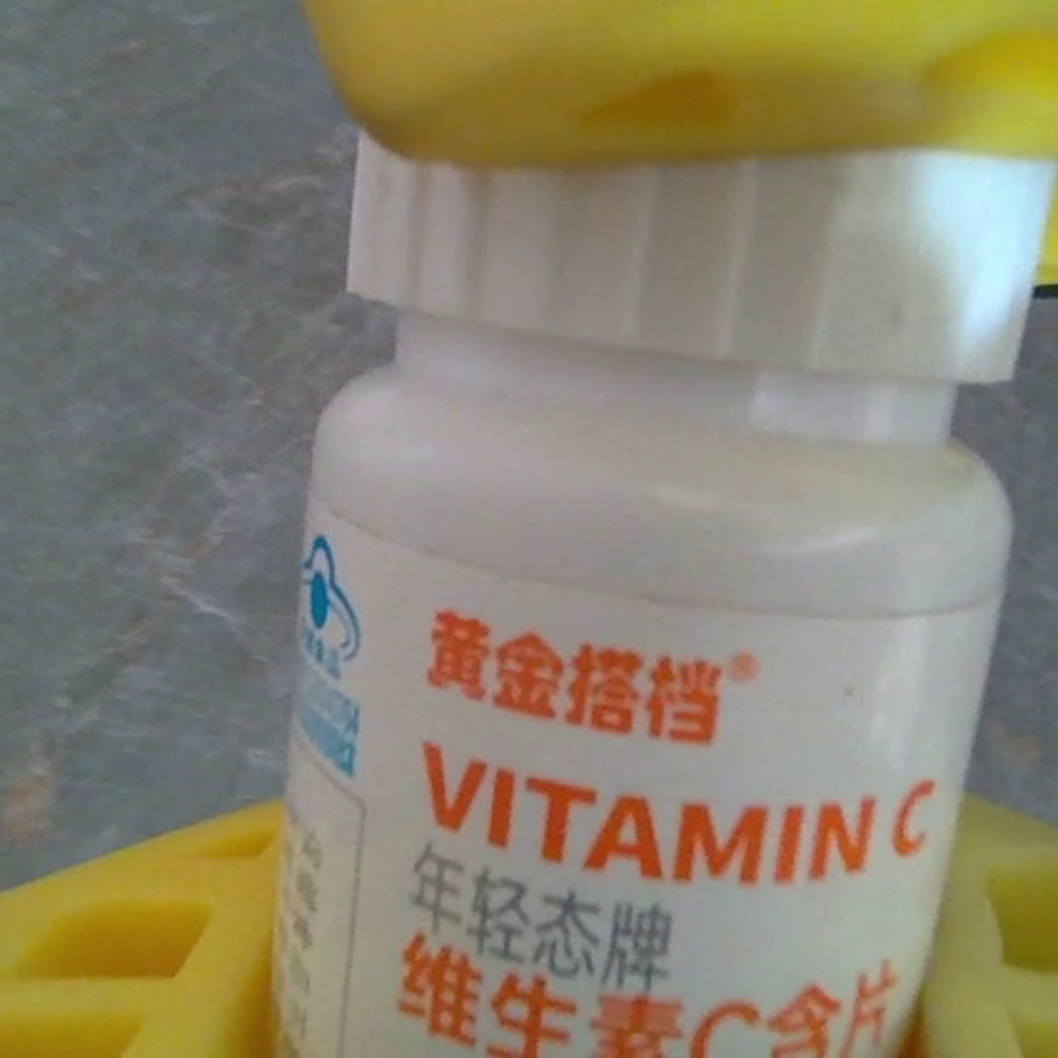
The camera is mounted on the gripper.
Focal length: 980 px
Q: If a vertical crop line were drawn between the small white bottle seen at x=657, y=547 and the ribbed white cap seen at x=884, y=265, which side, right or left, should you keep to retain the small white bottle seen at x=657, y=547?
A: Left.
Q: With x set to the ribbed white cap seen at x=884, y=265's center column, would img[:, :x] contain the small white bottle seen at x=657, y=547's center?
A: Yes.
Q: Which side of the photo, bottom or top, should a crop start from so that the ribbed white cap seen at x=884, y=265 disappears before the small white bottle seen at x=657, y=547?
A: Top.
